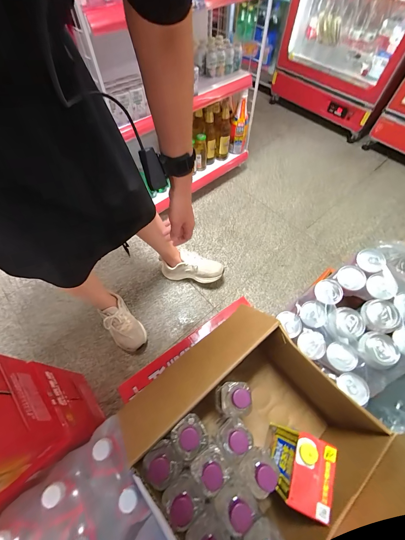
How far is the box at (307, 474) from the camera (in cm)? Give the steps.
Endpoints: (271, 425), (327, 525)
True size ≈ 19.3 cm
Apparent size = √((327 - 271)² + (525 - 425)²) = 115 px
Focal length ≈ 230 px
Depth = focal length · true size / apparent size = 230 · 19.3 / 115 = 38.6 cm
